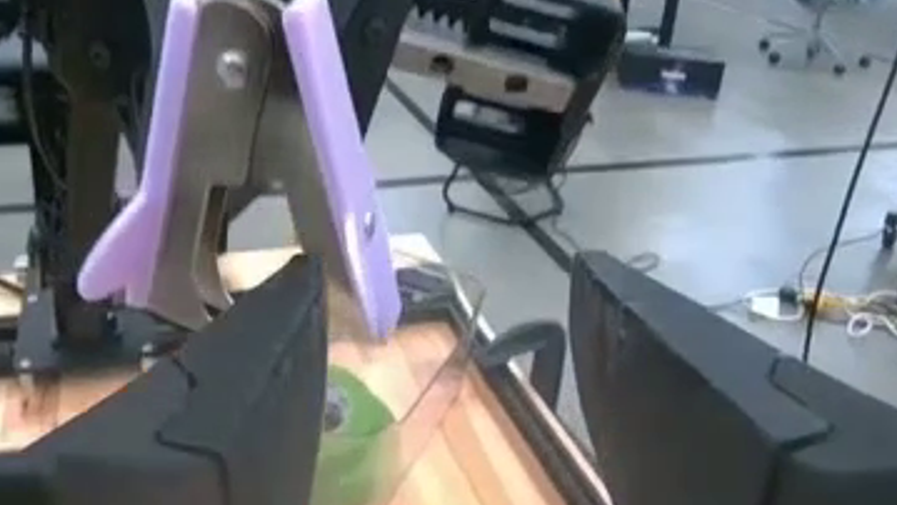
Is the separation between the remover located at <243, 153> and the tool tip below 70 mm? yes
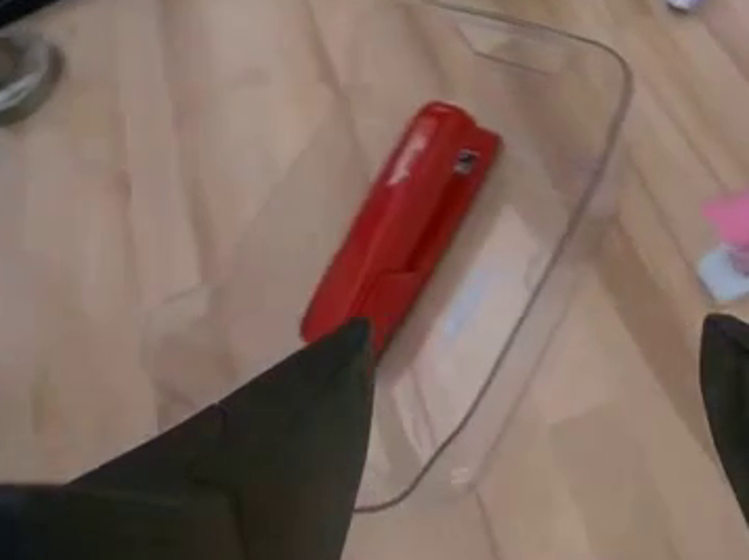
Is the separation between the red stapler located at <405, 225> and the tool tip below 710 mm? yes
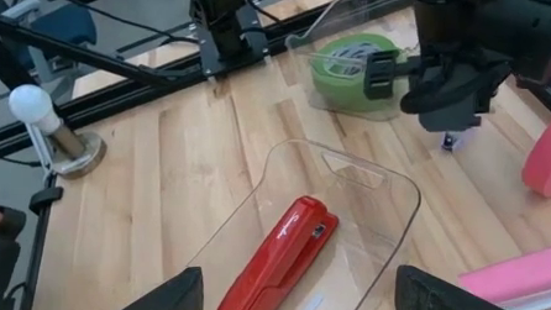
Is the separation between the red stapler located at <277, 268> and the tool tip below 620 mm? yes
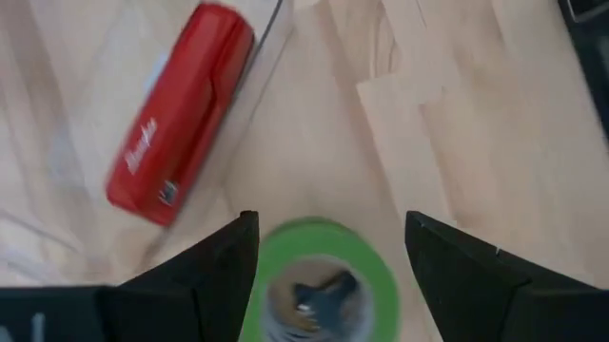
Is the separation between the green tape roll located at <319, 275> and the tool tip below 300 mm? yes
